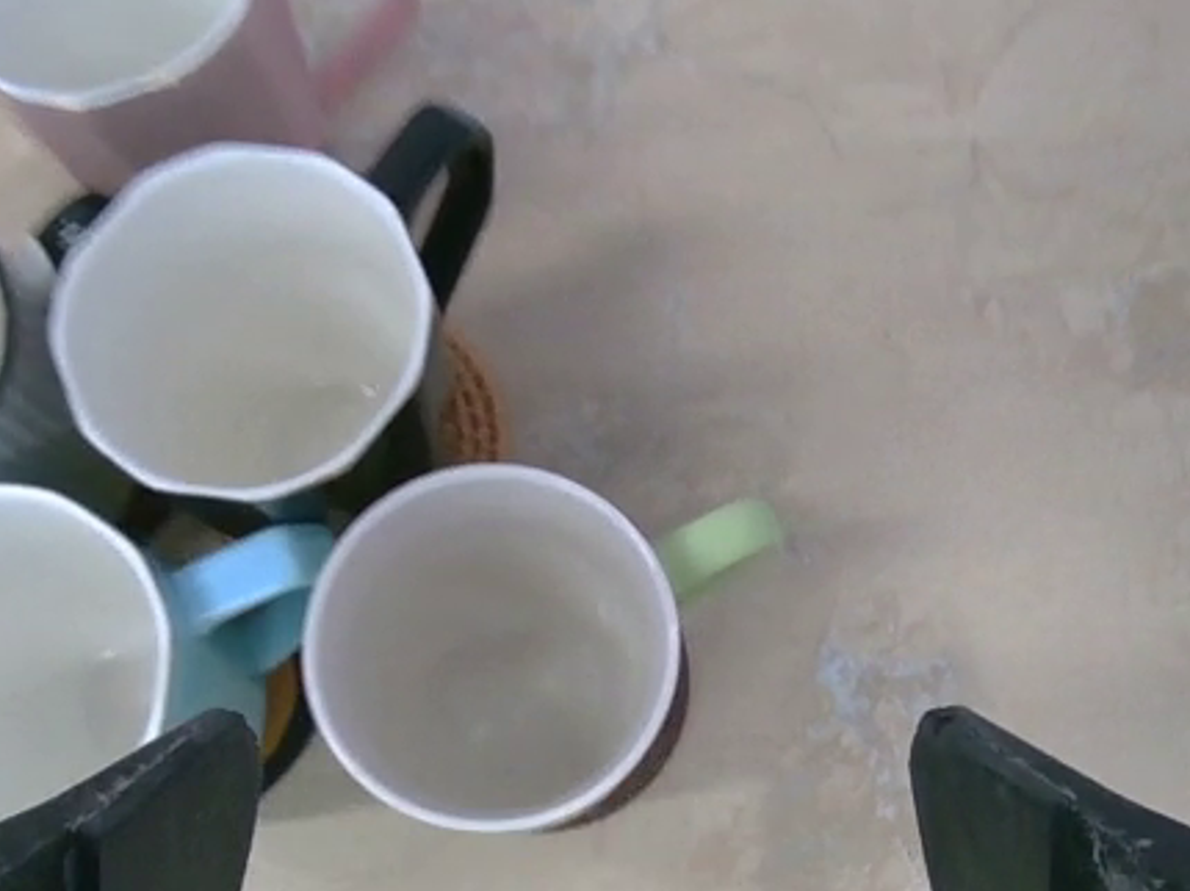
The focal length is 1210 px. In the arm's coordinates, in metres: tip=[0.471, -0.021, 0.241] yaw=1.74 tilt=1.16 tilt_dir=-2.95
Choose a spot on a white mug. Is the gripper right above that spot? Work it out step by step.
White mug: pixel (9, 648)
Where the gripper would land: (625, 844)
Error right in the picture ≈ -0.142 m
Error up in the picture ≈ 0.038 m
Picture right, in the arm's axes = (cos(yaw), sin(yaw)) = (cos(1.74), sin(1.74)) = (-0.168, 0.986)
Picture up, in the arm's axes = (-sin(yaw), cos(yaw)) = (-0.986, -0.168)
Move = error right × picture right + error up × picture up = -0.142 × (-0.168, 0.986) + 0.038 × (-0.986, -0.168) = (-0.014, -0.146) m
Goal = tip + move = (0.471, -0.021) + (-0.014, -0.146) = (0.457, -0.167) m
Length of the move = √((-0.014)² + (-0.146)²) = 0.147 m
Lined up (within 0.02 m)? 0.147 ≥ 0.02, so no
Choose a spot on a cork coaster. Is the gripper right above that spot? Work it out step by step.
Cork coaster: pixel (474, 435)
Where the gripper would land: (625, 844)
Error right in the picture ≈ -0.047 m
Error up in the picture ≈ 0.125 m
Picture right, in the arm's axes = (cos(yaw), sin(yaw)) = (cos(1.74), sin(1.74)) = (-0.168, 0.986)
Picture up, in the arm's axes = (-sin(yaw), cos(yaw)) = (-0.986, -0.168)
Move = error right × picture right + error up × picture up = -0.047 × (-0.168, 0.986) + 0.125 × (-0.986, -0.168) = (-0.115, -0.067) m
Goal = tip + move = (0.471, -0.021) + (-0.115, -0.067) = (0.356, -0.088) m
Length of the move = √((-0.115)² + (-0.067)²) = 0.133 m
Lined up (within 0.02 m)? 0.133 ≥ 0.02, so no
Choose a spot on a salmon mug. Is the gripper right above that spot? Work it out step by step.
Salmon mug: pixel (114, 20)
Where the gripper would land: (625, 844)
Error right in the picture ≈ -0.118 m
Error up in the picture ≈ 0.186 m
Picture right, in the arm's axes = (cos(yaw), sin(yaw)) = (cos(1.74), sin(1.74)) = (-0.168, 0.986)
Picture up, in the arm's axes = (-sin(yaw), cos(yaw)) = (-0.986, -0.168)
Move = error right × picture right + error up × picture up = -0.118 × (-0.168, 0.986) + 0.186 × (-0.986, -0.168) = (-0.164, -0.148) m
Goal = tip + move = (0.471, -0.021) + (-0.164, -0.148) = (0.307, -0.169) m
Length of the move = √((-0.164)² + (-0.148)²) = 0.221 m
Lined up (within 0.02 m)? 0.221 ≥ 0.02, so no
